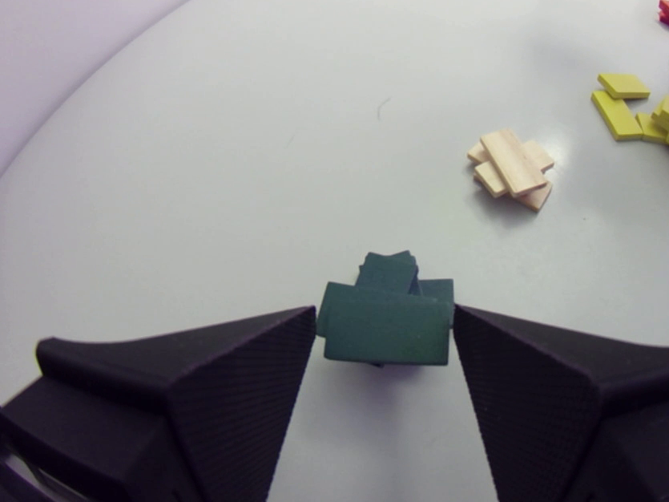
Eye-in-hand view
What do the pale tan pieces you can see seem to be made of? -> Plain, unpainted wood.
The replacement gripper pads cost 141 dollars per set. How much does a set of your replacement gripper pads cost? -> 141 dollars
How far is the green brick at <386, 330> from where the picture was taken? I need it in centimeters. No need to be exact. -> Roughly 13 centimeters
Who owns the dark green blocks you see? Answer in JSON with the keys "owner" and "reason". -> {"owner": null, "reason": "I can't tell who owns them from a photo"}
Q: distance between the point at <319, 290> and the green brick at <386, 330>? I need it in centimeters. No need to be exact. -> Roughly 6 centimeters
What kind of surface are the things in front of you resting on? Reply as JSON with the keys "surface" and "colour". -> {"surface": "smooth, flat tabletop", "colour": "white or light grey"}
